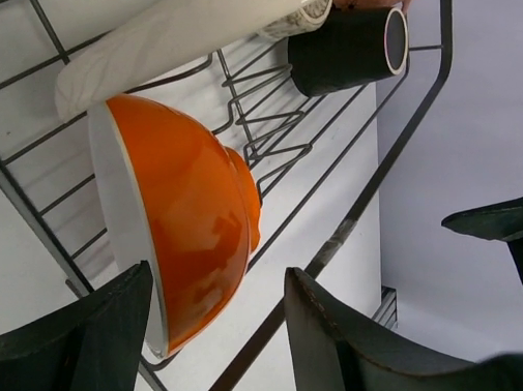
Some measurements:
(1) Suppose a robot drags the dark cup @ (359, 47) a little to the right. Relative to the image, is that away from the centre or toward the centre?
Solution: away from the centre
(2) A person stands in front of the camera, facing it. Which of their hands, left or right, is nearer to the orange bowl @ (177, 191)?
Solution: right
